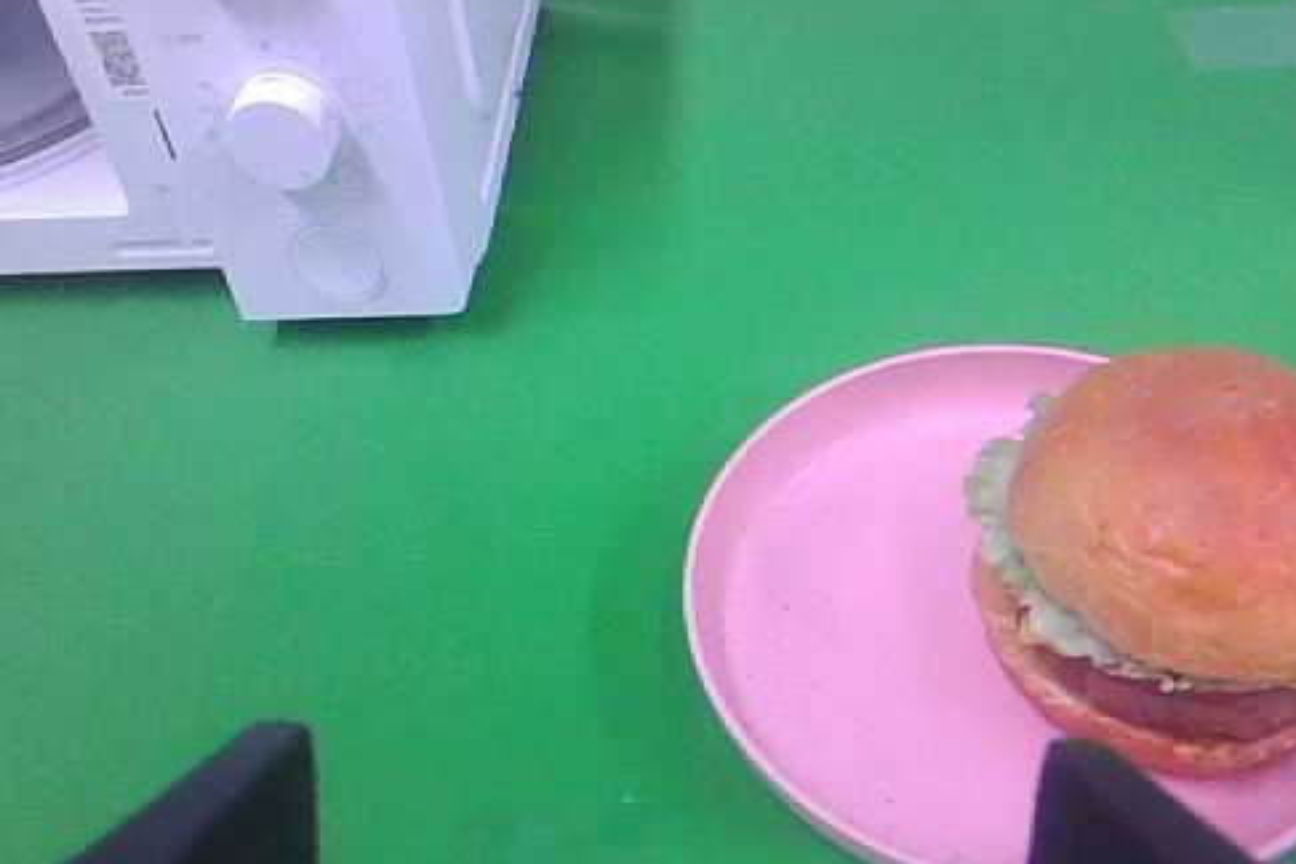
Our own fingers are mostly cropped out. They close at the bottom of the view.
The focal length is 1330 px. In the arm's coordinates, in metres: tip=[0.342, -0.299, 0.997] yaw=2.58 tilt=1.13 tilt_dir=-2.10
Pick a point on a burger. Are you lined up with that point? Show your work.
Burger: pixel (1196, 553)
Spot straight below the gripper: below the image
Offset right in the image ≈ 0.122 m
Offset up in the image ≈ 0.155 m
Image right, in the arm's axes = (cos(yaw), sin(yaw)) = (cos(2.58), sin(2.58)) = (-0.846, 0.533)
Image up, in the arm's axes = (-sin(yaw), cos(yaw)) = (-0.533, -0.846)
Move = offset right × image right + offset up × image up = 0.122 × (-0.846, 0.533) + 0.155 × (-0.533, -0.846) = (-0.186, -0.066) m
Target = tip + move = (0.342, -0.299) + (-0.186, -0.066) = (0.156, -0.365) m
Length of the move = √((-0.186)² + (-0.066)²) = 0.197 m
Lined up (within 0.02 m)? 0.197 ≥ 0.02, so no
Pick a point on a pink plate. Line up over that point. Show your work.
Pink plate: pixel (860, 606)
Spot straight below the gripper: below the image
Offset right in the image ≈ 0.047 m
Offset up in the image ≈ 0.208 m
Image right, in the arm's axes = (cos(yaw), sin(yaw)) = (cos(2.58), sin(2.58)) = (-0.846, 0.533)
Image up, in the arm's axes = (-sin(yaw), cos(yaw)) = (-0.533, -0.846)
Move = offset right × image right + offset up × image up = 0.047 × (-0.846, 0.533) + 0.208 × (-0.533, -0.846) = (-0.151, -0.151) m
Target = tip + move = (0.342, -0.299) + (-0.151, -0.151) = (0.191, -0.450) m
Length of the move = √((-0.151)² + (-0.151)²) = 0.214 m
Lined up already (within 0.02 m)? 0.214 ≥ 0.02, so no
